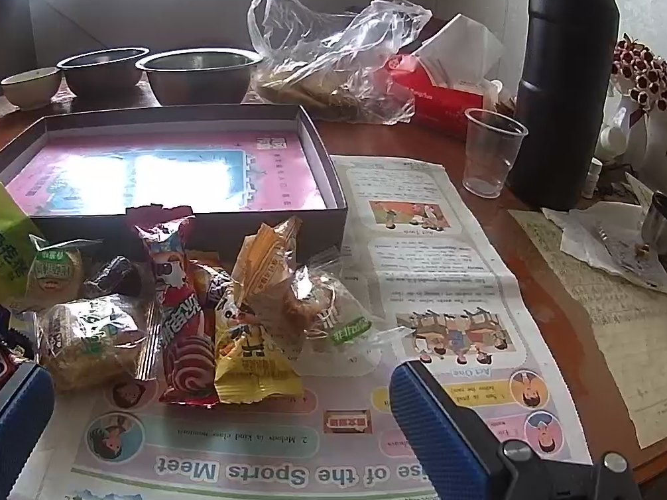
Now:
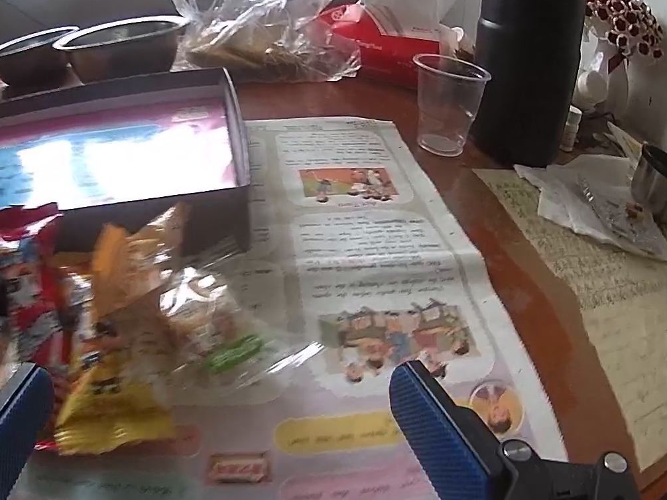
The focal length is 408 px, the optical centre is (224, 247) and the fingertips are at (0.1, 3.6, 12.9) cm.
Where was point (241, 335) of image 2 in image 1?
[355, 317]
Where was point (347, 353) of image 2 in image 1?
[418, 342]
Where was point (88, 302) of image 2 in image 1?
[230, 287]
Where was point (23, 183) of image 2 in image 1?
[126, 188]
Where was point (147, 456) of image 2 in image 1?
[274, 413]
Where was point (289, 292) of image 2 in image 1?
[372, 296]
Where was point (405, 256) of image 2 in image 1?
[458, 274]
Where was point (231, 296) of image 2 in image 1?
[345, 289]
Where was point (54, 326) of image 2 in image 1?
[197, 305]
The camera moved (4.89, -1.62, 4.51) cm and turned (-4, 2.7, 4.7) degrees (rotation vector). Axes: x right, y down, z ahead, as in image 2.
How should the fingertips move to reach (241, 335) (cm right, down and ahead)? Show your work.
Same point in image 1: (355, 317)
Lens distortion: too large to triangulate
Depth by eye ≈ 14.3 cm
Right of the camera = (x - centre x) * depth / focal length = (241 - 224) * 14.3 / 408 = 0.6 cm
Down from the camera = (y - centre y) * depth / focal length = (335 - 247) * 14.3 / 408 = 3.1 cm
Offset = (right, down, depth) - fingertips = (0.6, 3.1, 14.3) - (0.1, 3.6, 12.9) = (0.5, -0.5, 1.4) cm
Would closing now pinch that exact spot? maybe
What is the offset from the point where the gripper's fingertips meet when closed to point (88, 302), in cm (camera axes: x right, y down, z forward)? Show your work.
Same point in image 1: (230, 287)
Lens distortion: small
Without the rotation = (230, 287) rotated by (4, -2.7, -4.7) degrees = (213, 259)
Shift in x = 213 - 88 = 125 px
Pixels from centre = 213 - 224 = -11 px
Depth = (focal length * move right - pixels from centre * move ahead) / shift = (408 * 4.89 - (-11) * 4.51) / 125 = (1995.12 - (-49.61)) / 125 = 2044.73 / 125 = 16.4 cm
Right of the camera ≈ -5.7 cm
Down from the camera ≈ 2.3 cm
Offset = (right, down, depth) - fingertips = (-5.7, 2.3, 16.4) - (0.1, 3.6, 12.9) = (-5.8, -1.3, 3.5) cm
Would closing now pinch that exact spot? no
